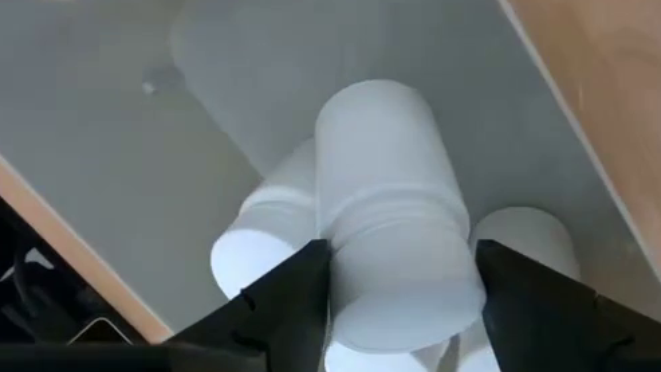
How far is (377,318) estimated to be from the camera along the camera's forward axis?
8.9 cm

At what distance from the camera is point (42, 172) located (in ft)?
0.449

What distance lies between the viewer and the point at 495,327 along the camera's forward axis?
0.292 ft

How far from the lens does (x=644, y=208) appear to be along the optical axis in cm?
16.6

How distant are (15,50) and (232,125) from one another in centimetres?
8.9

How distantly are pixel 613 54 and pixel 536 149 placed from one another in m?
0.041

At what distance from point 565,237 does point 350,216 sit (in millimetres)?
112

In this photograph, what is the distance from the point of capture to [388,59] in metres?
0.166

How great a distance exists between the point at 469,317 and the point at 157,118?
0.142 meters

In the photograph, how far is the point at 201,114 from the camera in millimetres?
199

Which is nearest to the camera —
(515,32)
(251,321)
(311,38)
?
(251,321)

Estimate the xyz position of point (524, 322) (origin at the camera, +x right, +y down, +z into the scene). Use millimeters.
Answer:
(35, 25, 76)

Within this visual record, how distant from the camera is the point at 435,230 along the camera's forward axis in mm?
93

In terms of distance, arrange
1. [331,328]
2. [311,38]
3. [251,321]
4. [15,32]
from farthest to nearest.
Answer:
[311,38] > [15,32] > [331,328] > [251,321]

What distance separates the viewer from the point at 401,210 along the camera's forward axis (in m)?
0.096

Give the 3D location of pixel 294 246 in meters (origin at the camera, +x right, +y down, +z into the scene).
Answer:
(-0.011, 0.018, 0.133)

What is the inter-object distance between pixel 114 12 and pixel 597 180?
18.6 centimetres

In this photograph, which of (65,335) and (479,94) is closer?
(479,94)

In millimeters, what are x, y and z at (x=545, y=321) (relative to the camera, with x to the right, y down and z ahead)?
(36, 23, 70)

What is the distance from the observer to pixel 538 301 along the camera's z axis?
0.071 metres

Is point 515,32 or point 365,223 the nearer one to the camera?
point 365,223

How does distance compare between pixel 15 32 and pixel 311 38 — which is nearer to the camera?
pixel 15 32

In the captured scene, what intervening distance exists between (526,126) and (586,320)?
113 millimetres
